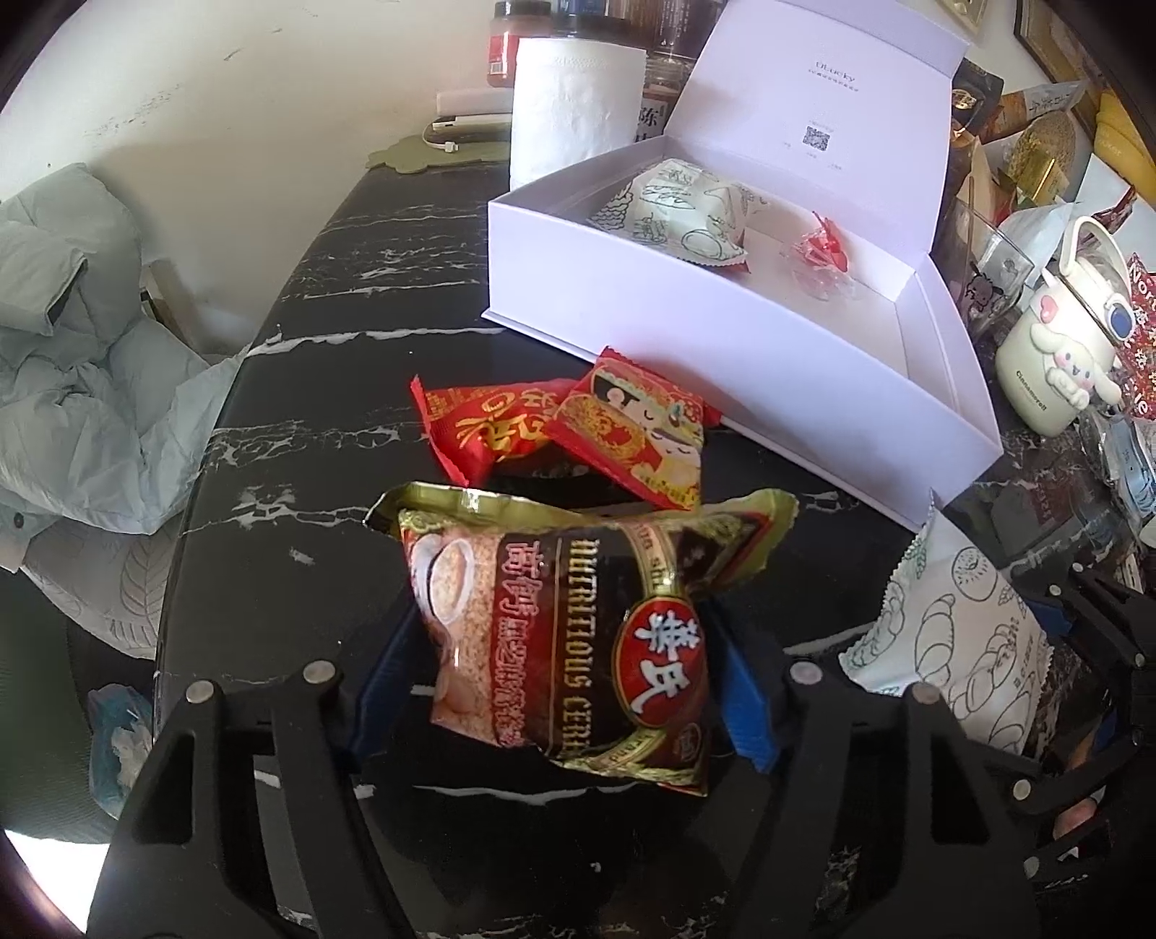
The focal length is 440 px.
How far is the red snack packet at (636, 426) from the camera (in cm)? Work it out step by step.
True size ≈ 4.5 cm
Edges: (572, 387), (700, 466)
Size in pixels = √((700 - 572)² + (466 - 387)²) = 150 px
Depth = focal length × true size / size in pixels = 440 × 4.5 / 150 = 13.2 cm
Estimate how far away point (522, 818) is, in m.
0.09
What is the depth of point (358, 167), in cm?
42.6
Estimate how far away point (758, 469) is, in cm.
16.1
